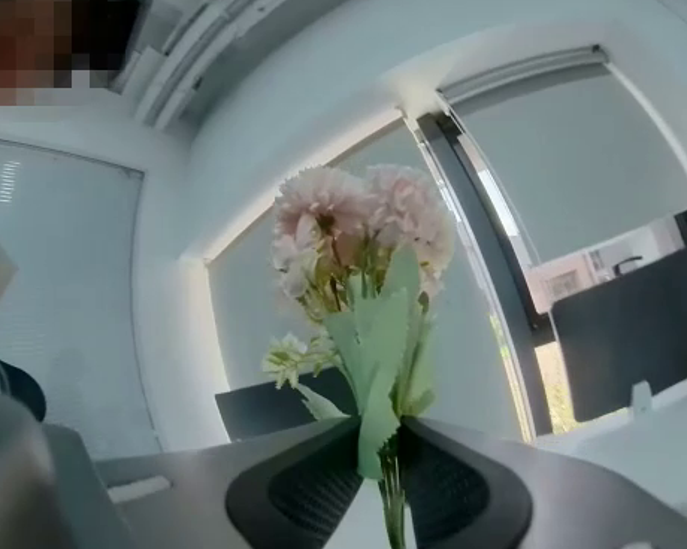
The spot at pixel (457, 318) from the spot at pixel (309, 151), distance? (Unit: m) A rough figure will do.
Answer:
approx 0.77 meters
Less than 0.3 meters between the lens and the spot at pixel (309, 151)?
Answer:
no
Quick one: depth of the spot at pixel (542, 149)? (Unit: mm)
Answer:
Around 460 millimeters.
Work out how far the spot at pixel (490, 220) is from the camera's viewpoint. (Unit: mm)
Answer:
587 millimeters.
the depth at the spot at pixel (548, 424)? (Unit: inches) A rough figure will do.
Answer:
Somewhere near 15 inches.
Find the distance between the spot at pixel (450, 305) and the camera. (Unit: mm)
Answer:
522 millimeters.
